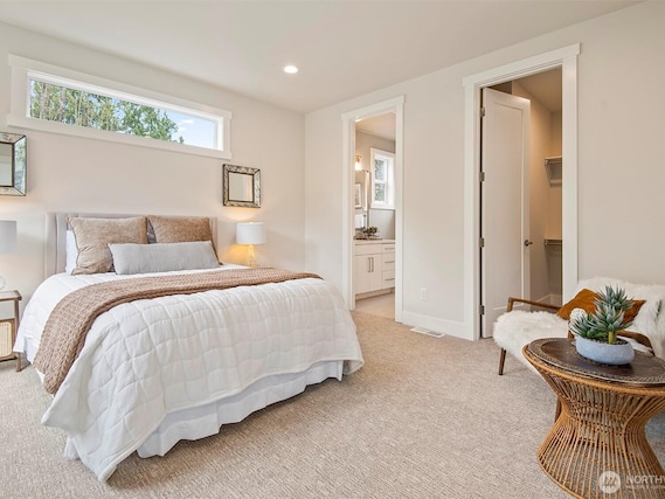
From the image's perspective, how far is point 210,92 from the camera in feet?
13.5

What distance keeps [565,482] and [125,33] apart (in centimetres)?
415

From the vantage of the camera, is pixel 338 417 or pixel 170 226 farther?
pixel 170 226

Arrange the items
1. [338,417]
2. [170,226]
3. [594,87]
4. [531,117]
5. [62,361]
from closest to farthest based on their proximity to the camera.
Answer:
1. [62,361]
2. [338,417]
3. [594,87]
4. [170,226]
5. [531,117]

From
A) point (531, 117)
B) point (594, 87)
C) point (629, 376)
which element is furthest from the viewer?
point (531, 117)

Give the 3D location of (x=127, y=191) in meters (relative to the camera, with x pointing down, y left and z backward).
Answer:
(-0.58, 2.02, -3.53)

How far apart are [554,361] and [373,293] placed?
4254 mm

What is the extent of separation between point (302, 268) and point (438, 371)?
282 cm

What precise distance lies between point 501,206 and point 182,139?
348cm

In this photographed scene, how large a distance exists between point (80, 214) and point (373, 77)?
3198 millimetres

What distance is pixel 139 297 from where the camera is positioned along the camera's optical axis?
183 cm

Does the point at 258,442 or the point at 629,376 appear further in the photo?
the point at 258,442

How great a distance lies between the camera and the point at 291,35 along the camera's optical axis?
9.90 feet

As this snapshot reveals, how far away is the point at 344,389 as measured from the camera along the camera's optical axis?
2.39 m

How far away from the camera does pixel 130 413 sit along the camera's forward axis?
150 cm

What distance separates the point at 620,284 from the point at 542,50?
2032mm

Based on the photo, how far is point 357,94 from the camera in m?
4.38

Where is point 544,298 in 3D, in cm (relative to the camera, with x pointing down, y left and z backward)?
(64, -274, -464)

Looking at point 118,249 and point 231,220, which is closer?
point 118,249

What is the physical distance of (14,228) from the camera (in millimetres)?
2601

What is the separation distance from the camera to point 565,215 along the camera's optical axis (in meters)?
2.95

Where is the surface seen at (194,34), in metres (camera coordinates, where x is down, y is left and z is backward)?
(-1.80, 1.15, -2.99)

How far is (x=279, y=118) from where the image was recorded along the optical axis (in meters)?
4.83
